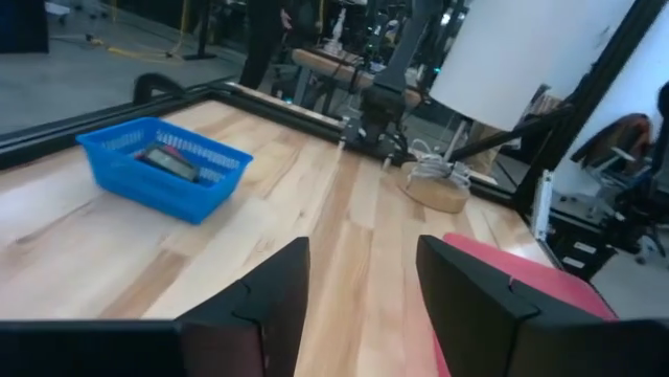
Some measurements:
quick q: the spot at (259, 214) under 200 mm from the cam? True or false?
Answer: false
how far away is the spot at (49, 62) from the camera in this shot
(in mm)
Answer: 2846 mm
Of the spot at (370, 298) and the spot at (74, 92), which lies nearer to the camera?
Answer: the spot at (370, 298)
At what distance from the camera does the spot at (161, 113) appear in mm?
Answer: 588 mm
Tell me how far into the scene the spot at (115, 201) sits, measured from the camera. (in mm)
Answer: 360 mm
